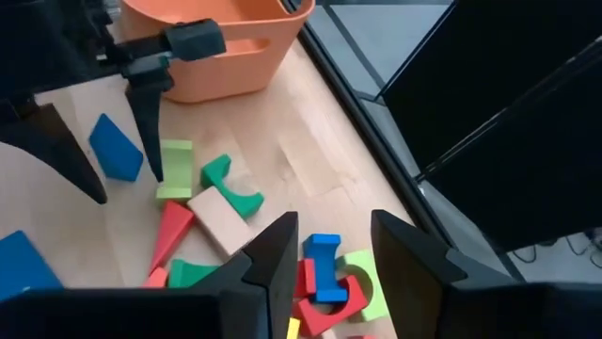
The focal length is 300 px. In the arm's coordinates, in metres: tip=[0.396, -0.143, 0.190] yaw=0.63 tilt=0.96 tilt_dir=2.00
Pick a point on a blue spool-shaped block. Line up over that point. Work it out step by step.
Blue spool-shaped block: at (322, 267)
Going straight down, the gripper lands at: (253, 306)
Offset right in the picture ≈ 0.061 m
Offset up in the picture ≈ 0.036 m
Picture right, in the arm's axes = (cos(yaw), sin(yaw)) = (cos(0.63), sin(0.63)) = (0.808, 0.589)
Picture up, in the arm's axes = (-sin(yaw), cos(yaw)) = (-0.589, 0.808)
Move = offset right · picture right + offset up · picture up = 0.061 · (0.808, 0.589) + 0.036 · (-0.589, 0.808) = (0.028, 0.065) m
New position = tip + move = (0.396, -0.143) + (0.028, 0.065) = (0.424, -0.078) m
Distance to move = √(0.028² + 0.065²) = 0.071 m
Lined up already (within 0.02 m)? 0.071 ≥ 0.02, so no
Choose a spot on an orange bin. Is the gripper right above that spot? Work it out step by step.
Orange bin: at (224, 72)
Going straight down, the gripper lands at: (253, 306)
Offset right in the picture ≈ -0.060 m
Offset up in the picture ≈ 0.216 m
Picture right, in the arm's axes = (cos(yaw), sin(yaw)) = (cos(0.63), sin(0.63)) = (0.808, 0.589)
Picture up, in the arm's axes = (-sin(yaw), cos(yaw)) = (-0.589, 0.808)
Move = offset right · picture right + offset up · picture up = -0.060 · (0.808, 0.589) + 0.216 · (-0.589, 0.808) = (-0.176, 0.139) m
New position = tip + move = (0.396, -0.143) + (-0.176, 0.139) = (0.220, -0.004) m
Distance to move = √((-0.176)² + 0.139²) = 0.224 m
Lined up (within 0.02 m)? 0.224 ≥ 0.02, so no
